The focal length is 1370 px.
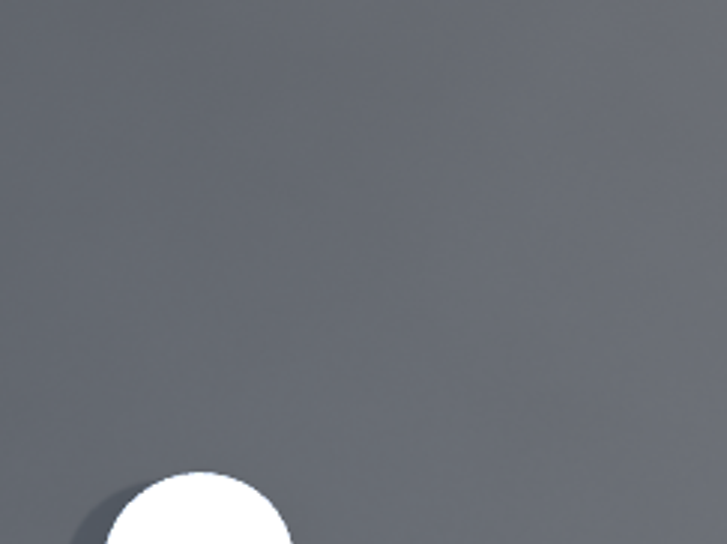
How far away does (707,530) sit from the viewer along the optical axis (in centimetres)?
15.0

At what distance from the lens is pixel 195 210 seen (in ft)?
0.561

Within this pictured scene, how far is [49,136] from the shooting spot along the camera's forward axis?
177 mm

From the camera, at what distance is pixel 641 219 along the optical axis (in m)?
0.173
